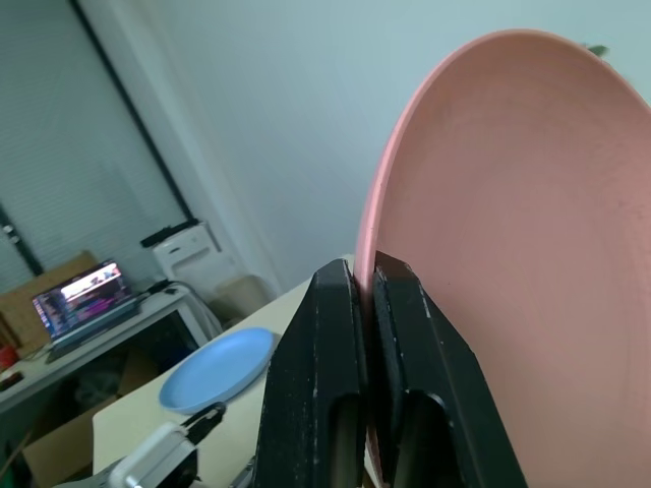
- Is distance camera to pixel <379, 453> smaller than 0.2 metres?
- yep
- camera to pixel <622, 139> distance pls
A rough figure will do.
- 0.16 metres
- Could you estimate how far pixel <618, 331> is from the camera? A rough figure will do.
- 0.15 metres
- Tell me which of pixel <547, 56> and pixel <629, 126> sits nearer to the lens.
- pixel <547, 56>
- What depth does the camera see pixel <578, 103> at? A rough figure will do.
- 0.15 metres
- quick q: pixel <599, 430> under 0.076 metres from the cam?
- nope
